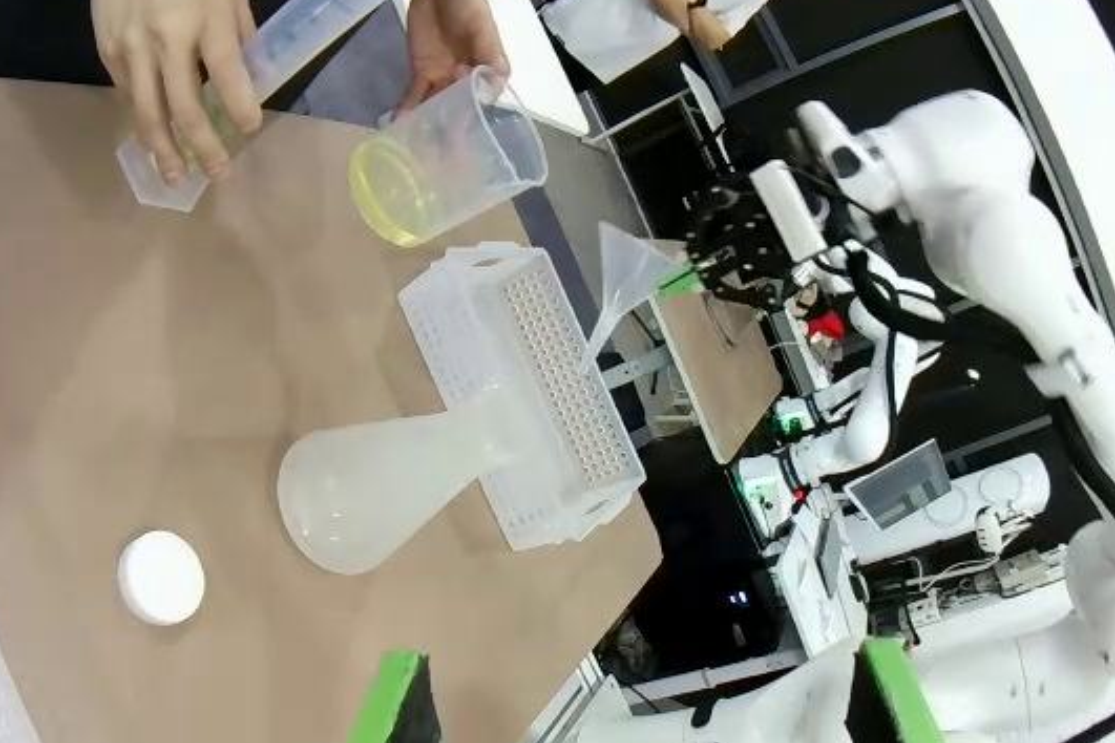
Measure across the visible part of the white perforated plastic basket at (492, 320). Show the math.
Physical size ~ 28.7 cm
Opposite edges: (461, 250), (587, 531)
Apparent size = sqrt((587 - 461)**2 + (531 - 250)**2) = 308 px
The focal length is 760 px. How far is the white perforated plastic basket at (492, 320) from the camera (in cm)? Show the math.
Depth = focal length * physical size / apparent size = 760 * 28.7 / 308 = 70.8 cm
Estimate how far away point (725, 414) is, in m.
1.993
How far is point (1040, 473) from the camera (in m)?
3.349
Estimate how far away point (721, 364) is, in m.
2.124
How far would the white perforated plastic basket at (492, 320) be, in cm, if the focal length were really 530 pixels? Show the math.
Depth = focal length * physical size / apparent size = 530 * 28.7 / 308 = 49.4 cm
